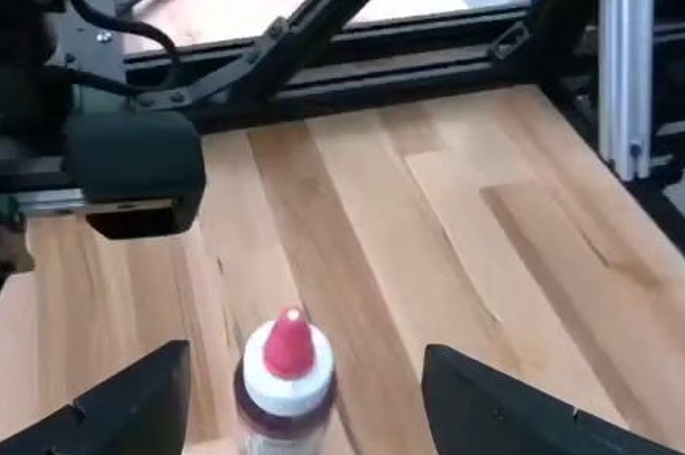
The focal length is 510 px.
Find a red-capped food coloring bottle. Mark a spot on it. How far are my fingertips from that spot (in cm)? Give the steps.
Where the fingertips would meet: at (317, 369), depth ~ 11.0 cm
Red-capped food coloring bottle: at (286, 371), depth ~ 15.3 cm
Forward = object depth - fingertip depth = 15.3 - 11.0 = 4.3 cm
Right of the fingertips ~ -0.5 cm
Down from the fingertips ~ 0.8 cm
Total distance = sqrt(forward**2 + right**2 + down**2) = sqrt(4.3**2 + (-0.5)**2 + 0.8**2) = 4.4 cm
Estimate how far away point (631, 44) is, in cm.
30.4
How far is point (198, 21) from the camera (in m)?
0.42
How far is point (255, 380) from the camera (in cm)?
15.8
